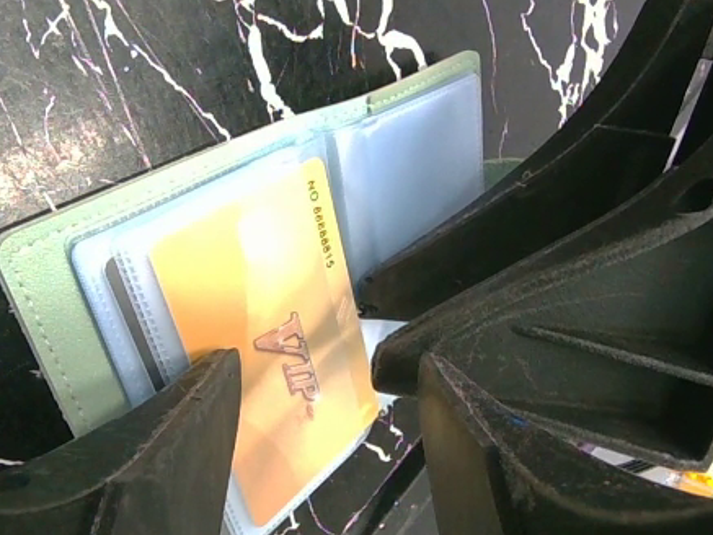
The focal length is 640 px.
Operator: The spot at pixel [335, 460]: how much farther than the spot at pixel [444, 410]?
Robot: 7.5cm
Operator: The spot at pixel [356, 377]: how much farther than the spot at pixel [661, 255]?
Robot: 4.6cm
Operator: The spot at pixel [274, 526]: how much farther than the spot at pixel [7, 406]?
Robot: 5.2cm
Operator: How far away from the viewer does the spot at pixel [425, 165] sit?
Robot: 19.6cm
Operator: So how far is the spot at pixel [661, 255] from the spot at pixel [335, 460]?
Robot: 10.6cm
